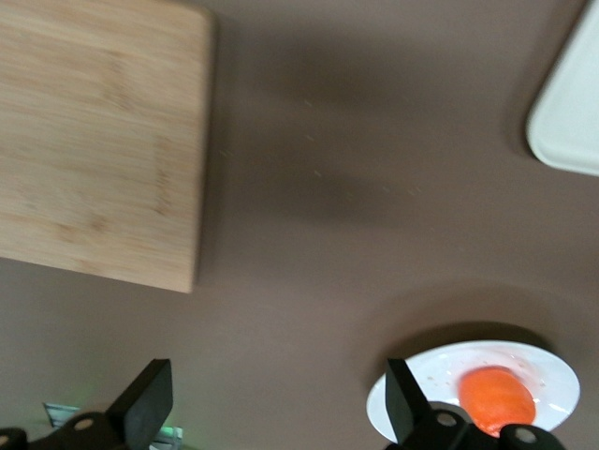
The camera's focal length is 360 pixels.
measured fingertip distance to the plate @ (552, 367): 35.0 cm
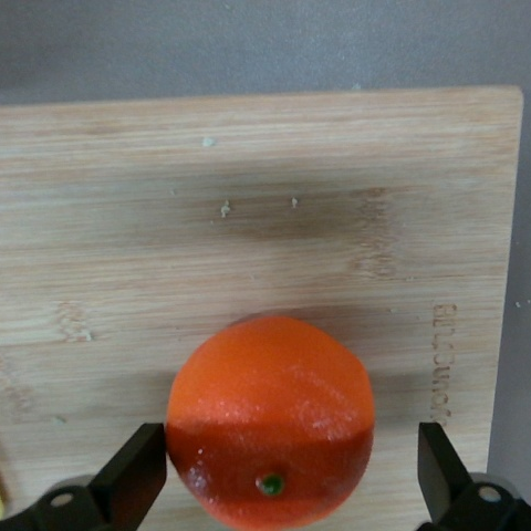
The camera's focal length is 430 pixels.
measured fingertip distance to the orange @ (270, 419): 3.8 cm
